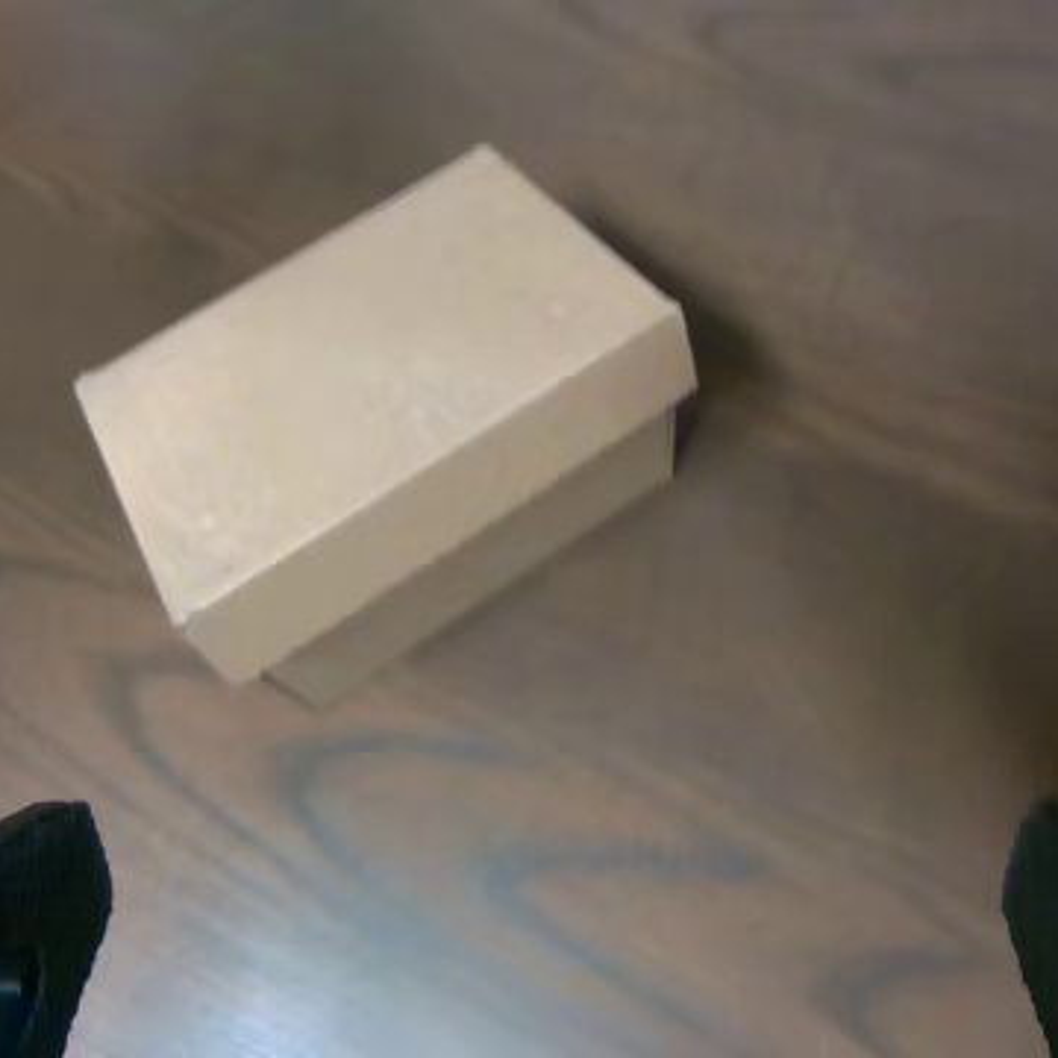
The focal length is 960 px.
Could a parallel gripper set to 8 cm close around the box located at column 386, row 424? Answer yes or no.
no
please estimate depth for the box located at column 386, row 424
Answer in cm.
32.4 cm
